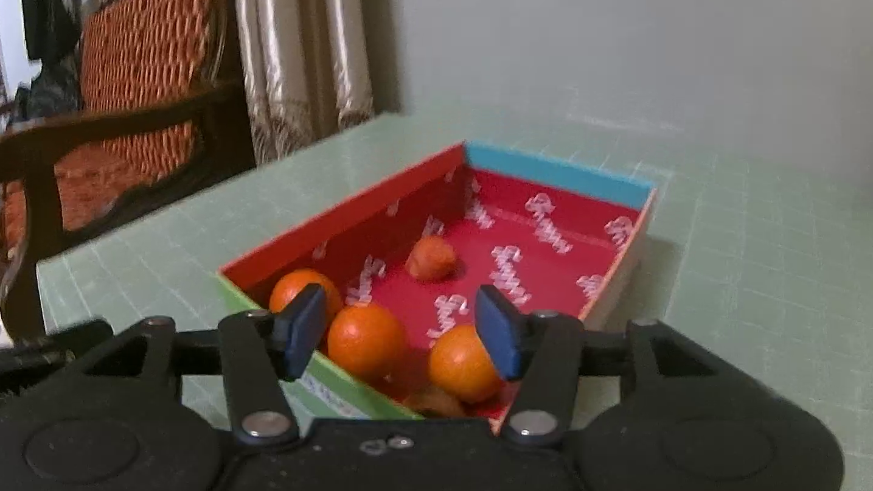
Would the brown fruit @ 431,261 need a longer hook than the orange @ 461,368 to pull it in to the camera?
Yes.
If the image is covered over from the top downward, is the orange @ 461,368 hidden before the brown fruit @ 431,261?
No.
